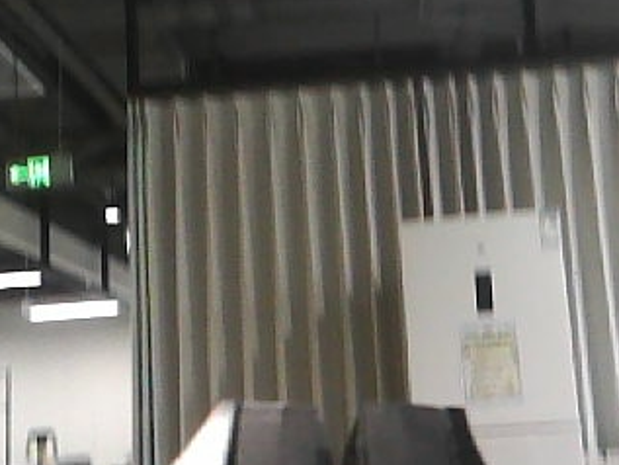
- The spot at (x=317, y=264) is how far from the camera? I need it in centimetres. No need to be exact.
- 417cm
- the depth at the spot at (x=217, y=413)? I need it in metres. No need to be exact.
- 0.11m
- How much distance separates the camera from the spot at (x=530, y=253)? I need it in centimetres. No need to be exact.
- 336cm
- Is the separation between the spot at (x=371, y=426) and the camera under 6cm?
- no
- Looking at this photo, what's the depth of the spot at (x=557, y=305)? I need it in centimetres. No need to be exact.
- 333cm
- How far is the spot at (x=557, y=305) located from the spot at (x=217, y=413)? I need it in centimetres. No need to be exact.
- 335cm
